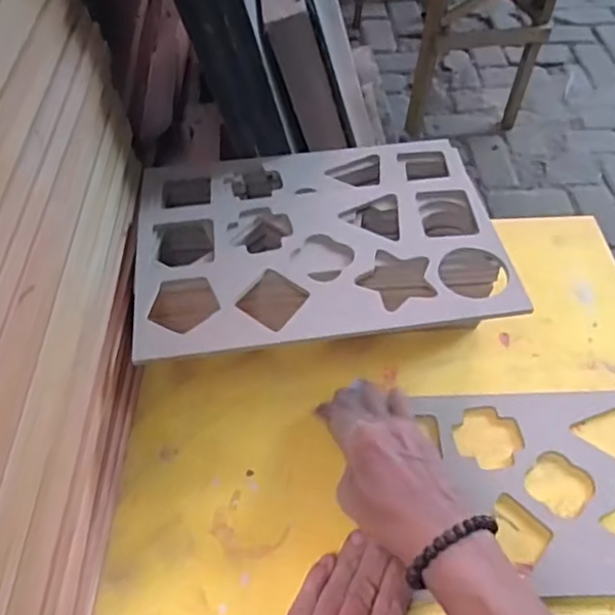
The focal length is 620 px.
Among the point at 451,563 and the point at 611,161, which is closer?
the point at 451,563

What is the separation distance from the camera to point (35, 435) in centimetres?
34.0

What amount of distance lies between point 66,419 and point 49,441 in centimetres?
2.6

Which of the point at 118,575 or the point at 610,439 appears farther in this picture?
the point at 610,439

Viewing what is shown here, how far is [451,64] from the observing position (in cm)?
190.5

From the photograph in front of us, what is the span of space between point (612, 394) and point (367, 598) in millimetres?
277

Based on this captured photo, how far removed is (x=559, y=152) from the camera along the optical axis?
165.5 cm

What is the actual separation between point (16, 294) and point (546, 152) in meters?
1.603

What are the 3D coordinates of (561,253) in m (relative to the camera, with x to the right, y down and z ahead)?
(0.263, -0.056, 0.641)

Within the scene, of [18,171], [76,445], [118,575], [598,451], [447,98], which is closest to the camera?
[18,171]

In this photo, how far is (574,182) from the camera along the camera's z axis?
1.576m

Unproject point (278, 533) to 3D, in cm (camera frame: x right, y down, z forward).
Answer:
(-2.2, 17.0, 46.4)

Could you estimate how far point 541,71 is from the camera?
1880mm

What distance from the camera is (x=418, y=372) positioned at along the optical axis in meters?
0.556

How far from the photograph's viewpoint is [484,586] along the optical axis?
0.355m

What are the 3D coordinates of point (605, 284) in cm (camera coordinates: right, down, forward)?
(29.6, -2.3, 61.4)

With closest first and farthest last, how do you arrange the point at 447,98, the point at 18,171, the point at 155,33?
the point at 18,171 → the point at 155,33 → the point at 447,98

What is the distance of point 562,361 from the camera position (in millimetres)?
558

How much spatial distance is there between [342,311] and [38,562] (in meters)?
0.256

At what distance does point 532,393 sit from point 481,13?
1.899 meters

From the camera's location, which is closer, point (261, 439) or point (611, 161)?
point (261, 439)

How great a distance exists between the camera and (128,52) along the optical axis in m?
0.708

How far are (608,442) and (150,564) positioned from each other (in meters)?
0.371
